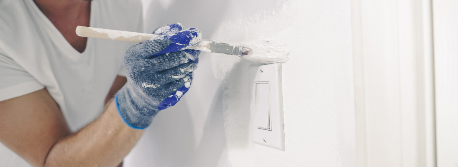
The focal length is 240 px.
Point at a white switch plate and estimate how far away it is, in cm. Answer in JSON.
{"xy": [273, 105], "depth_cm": 30.3}
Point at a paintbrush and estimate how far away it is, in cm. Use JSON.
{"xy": [209, 46], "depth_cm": 30.5}
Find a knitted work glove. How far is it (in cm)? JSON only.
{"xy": [157, 74], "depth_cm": 36.0}
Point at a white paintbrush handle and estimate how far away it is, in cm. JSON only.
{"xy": [146, 36], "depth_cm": 31.3}
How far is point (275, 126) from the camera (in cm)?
30.2
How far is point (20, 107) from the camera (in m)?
0.474
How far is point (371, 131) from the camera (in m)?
0.229
